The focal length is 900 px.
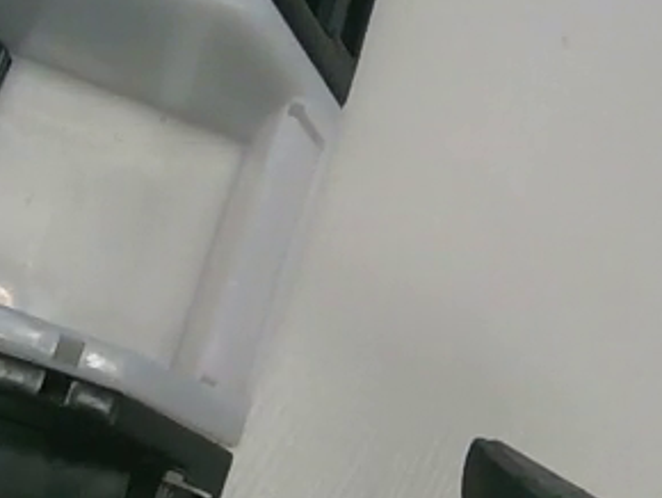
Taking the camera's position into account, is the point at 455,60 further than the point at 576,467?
Yes

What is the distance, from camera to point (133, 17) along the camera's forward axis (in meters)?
0.273

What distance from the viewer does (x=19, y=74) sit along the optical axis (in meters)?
0.314

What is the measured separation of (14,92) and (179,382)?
13.5 centimetres

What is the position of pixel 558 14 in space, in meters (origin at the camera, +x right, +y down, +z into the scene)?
(0.091, -0.094, 0.385)

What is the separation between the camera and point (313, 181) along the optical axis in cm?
29.9

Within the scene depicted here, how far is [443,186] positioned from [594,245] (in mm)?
65

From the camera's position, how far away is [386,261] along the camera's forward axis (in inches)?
13.20

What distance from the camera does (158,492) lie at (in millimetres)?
248

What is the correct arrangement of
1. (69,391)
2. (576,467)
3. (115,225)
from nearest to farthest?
(69,391) < (115,225) < (576,467)

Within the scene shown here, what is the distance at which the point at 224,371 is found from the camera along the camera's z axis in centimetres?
26.6

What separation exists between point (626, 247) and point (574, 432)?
78 mm

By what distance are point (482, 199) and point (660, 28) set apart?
116 mm

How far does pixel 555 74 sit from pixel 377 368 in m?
0.144

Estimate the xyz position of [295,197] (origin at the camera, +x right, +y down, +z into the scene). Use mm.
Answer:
(-12, -16, 292)

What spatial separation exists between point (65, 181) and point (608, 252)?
8.22 inches

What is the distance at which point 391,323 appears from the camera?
0.329 meters

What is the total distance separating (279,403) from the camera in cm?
31.0

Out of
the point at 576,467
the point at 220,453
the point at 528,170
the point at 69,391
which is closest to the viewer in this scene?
the point at 69,391

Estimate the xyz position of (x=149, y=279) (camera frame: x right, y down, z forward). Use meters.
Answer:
(-0.063, 0.011, 0.307)

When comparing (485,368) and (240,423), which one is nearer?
(240,423)

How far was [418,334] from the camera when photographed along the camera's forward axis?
33.1 cm

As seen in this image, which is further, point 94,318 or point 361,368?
point 361,368
